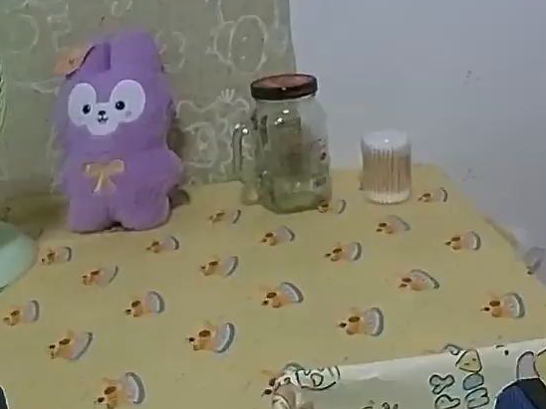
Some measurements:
Gust hitting the purple plush toy on its outward-facing side: would it move right or left in the photo?
A: right
B: left
A
Suppose the image is mirrored so that its left and right trade places. Is the purple plush toy then on the right or left side?
A: right
B: left
A
